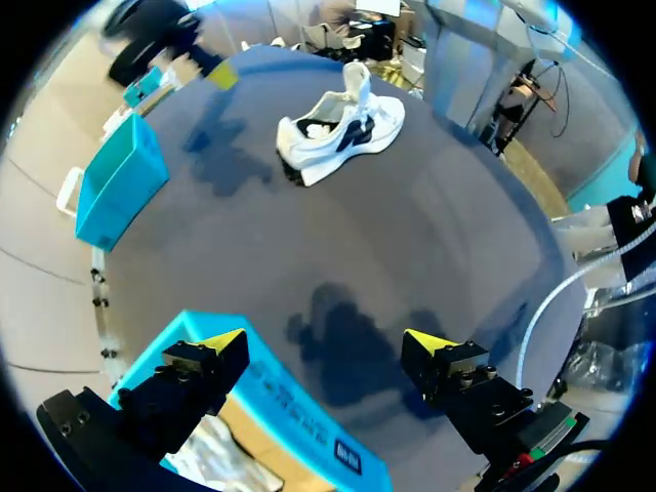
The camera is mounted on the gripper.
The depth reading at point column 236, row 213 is 37.2cm.
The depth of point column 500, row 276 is 29.8cm.
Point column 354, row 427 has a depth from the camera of 25.2cm.
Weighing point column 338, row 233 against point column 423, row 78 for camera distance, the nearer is point column 338, row 233.
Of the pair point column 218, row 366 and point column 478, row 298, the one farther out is point column 478, row 298.
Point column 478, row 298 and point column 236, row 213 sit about 45.3cm from each other.
